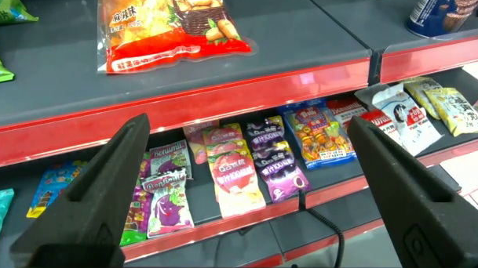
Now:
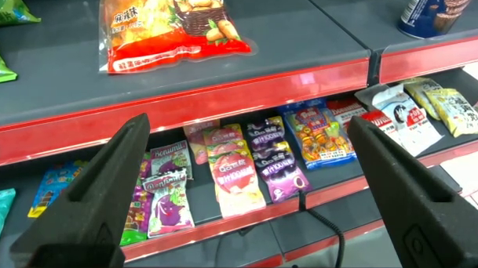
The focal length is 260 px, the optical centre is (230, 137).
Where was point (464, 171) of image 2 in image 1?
[464, 170]
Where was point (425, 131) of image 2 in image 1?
[425, 130]
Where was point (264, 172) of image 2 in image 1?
[263, 171]
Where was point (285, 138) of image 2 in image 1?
[285, 137]
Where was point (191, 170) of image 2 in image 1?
[191, 170]
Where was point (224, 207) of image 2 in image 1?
[223, 207]
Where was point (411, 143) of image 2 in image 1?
[411, 142]
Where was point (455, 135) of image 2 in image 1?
[455, 135]
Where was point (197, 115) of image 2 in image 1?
[197, 115]
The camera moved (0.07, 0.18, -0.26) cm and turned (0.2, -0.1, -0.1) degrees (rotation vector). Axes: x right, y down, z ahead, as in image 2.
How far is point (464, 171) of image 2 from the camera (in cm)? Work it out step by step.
Same point in image 1: (464, 170)
Lens distortion: small
Corrected for the turn = (464, 170) rotated by (-0.2, 0.1, 0.1) degrees = (465, 171)
Parallax in x = 465 - 464 = 1 px, too small to triangulate
Depth by eye: about 117.4 cm
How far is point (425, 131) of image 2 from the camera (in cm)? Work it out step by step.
Same point in image 1: (425, 130)
Lens distortion: small
Corrected for the turn = (425, 130) rotated by (-0.2, 0.1, 0.1) degrees = (426, 131)
Parallax in x = 426 - 425 = 1 px, too small to triangulate
Depth by eye: about 79.1 cm
